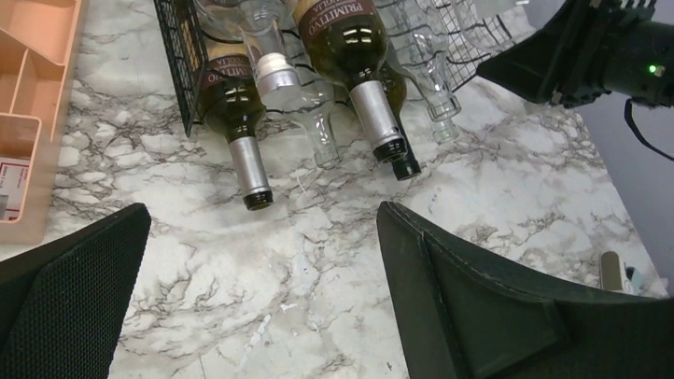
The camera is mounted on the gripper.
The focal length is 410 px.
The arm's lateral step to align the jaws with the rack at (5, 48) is 9.2 inches to the left.
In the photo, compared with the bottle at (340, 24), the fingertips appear lower.
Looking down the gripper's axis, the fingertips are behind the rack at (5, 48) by 8.7 inches.
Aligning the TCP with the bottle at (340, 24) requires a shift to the right.
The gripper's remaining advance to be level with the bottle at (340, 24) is 9.0 inches.
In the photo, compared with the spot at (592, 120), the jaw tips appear lower.
